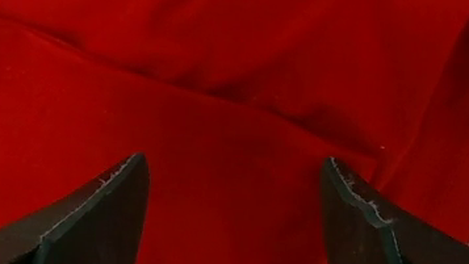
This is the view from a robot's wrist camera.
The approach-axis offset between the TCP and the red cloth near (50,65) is 3.7 cm.
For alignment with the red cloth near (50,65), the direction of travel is left.
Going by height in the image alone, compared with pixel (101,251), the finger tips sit higher.
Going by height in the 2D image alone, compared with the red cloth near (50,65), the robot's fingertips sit lower.
